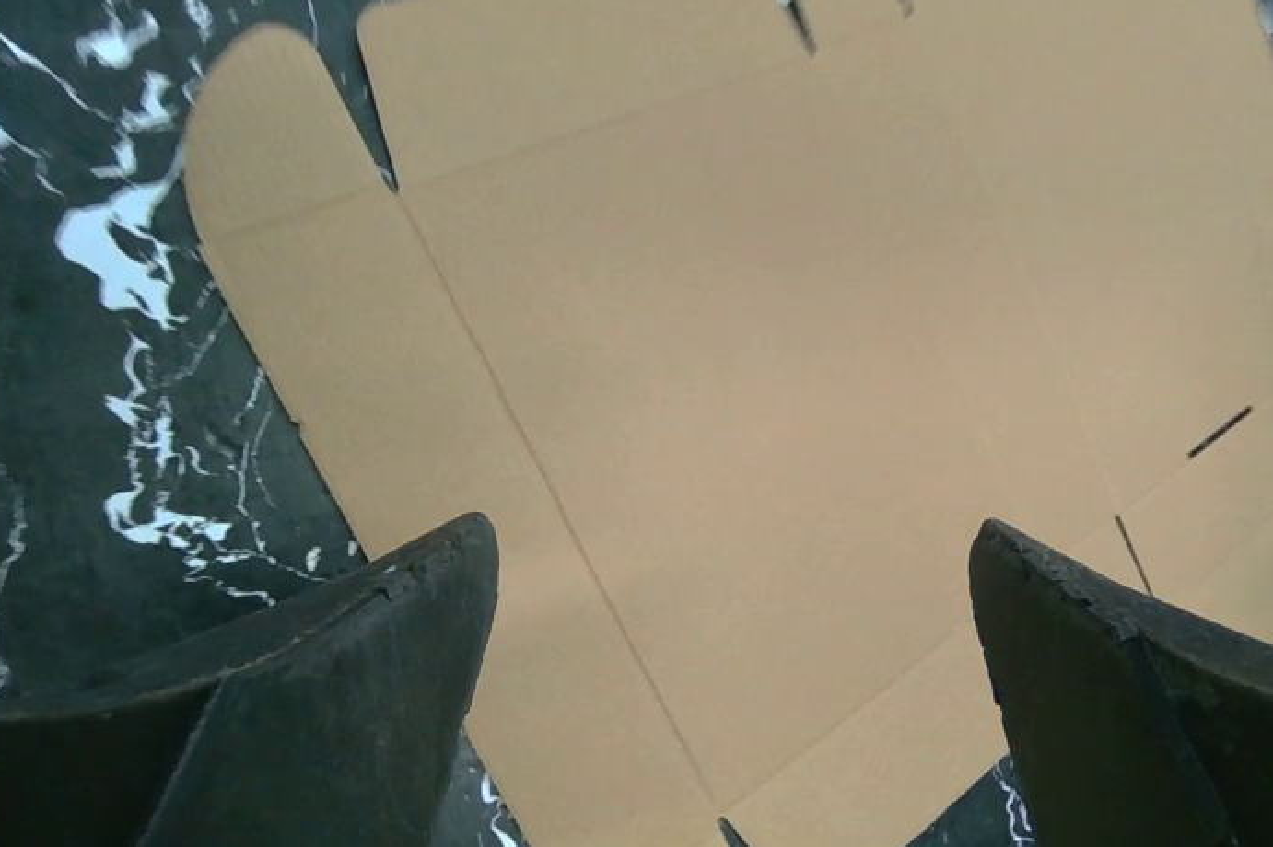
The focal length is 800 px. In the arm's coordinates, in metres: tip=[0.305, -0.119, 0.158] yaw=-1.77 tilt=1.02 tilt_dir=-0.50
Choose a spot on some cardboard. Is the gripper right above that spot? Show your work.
Cardboard: at (770, 308)
Spot straight below the gripper: (557, 508)
Error right in the picture ≈ 0.083 m
Error up in the picture ≈ 0.079 m
Picture right, in the arm's axes = (cos(yaw), sin(yaw)) = (cos(-1.77), sin(-1.77)) = (-0.198, -0.980)
Picture up, in the arm's axes = (-sin(yaw), cos(yaw)) = (0.980, -0.198)
Move = error right × picture right + error up × picture up = 0.083 × (-0.198, -0.980) + 0.079 × (0.980, -0.198) = (0.061, -0.097) m
New position = tip + move = (0.305, -0.119) + (0.061, -0.097) = (0.366, -0.216) m
Length of the move = √(0.061² + (-0.097)²) = 0.115 m
Lined up (within 0.02 m)? 0.115 ≥ 0.02, so no
